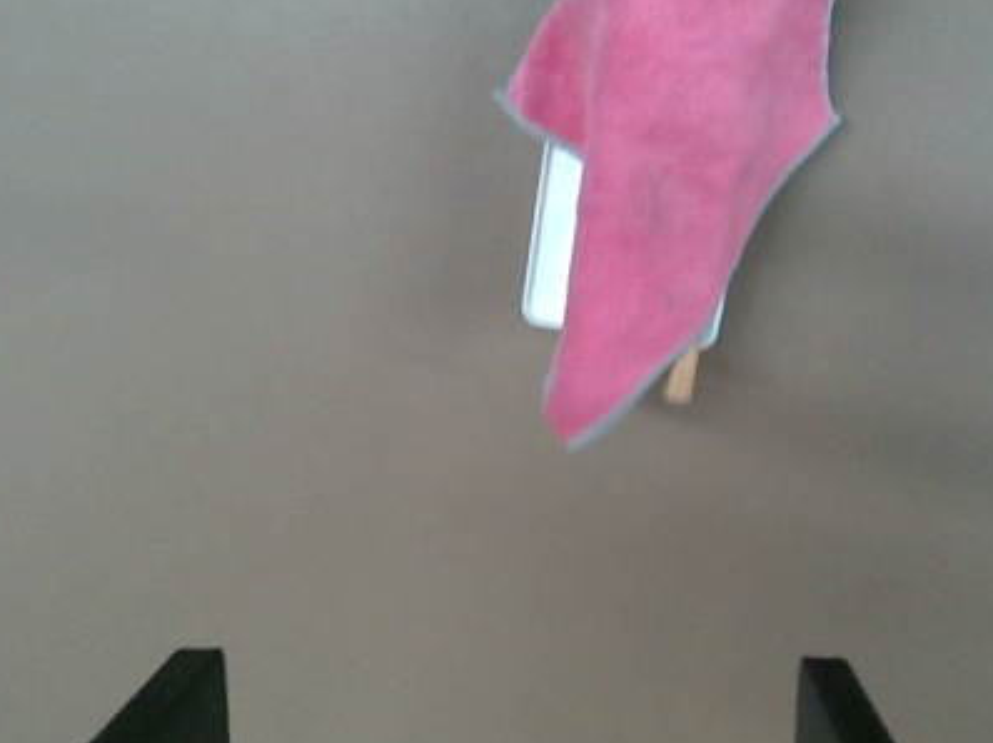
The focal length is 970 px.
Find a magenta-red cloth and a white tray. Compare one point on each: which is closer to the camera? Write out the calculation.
Magenta-red cloth: pixel (682, 110), depth: about 37.5 cm
White tray: pixel (550, 248), depth: about 51.6 cm
Compare the depths: 37.5 < 51.6
Closer: magenta-red cloth
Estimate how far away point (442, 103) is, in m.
0.503
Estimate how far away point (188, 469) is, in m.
0.568
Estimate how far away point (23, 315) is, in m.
0.545
